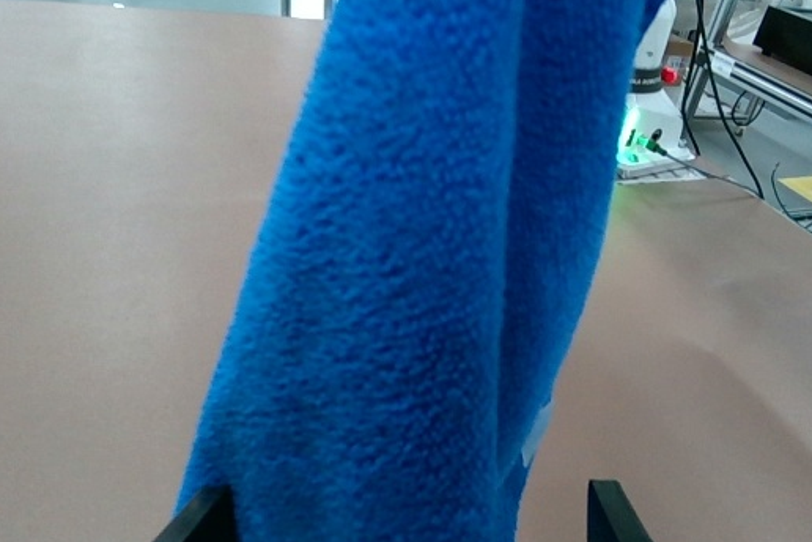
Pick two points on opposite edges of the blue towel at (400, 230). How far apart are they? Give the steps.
Physical size ≈ 7.3 cm
Opposite edges: (275, 189), (585, 292)
Apparent size = √((585 − 275)² + (292 − 189)²) = 327 px
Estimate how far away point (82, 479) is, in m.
0.393
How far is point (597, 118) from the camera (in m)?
0.127
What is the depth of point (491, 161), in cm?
12.1
